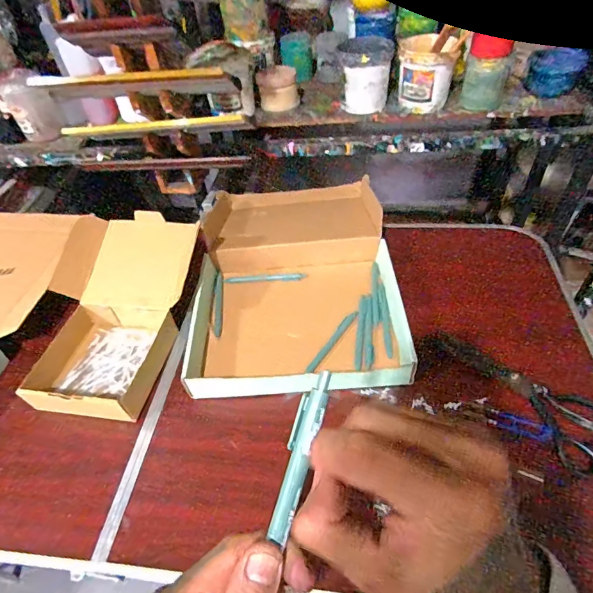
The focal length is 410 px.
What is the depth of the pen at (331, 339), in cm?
61.6
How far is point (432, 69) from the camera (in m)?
0.83
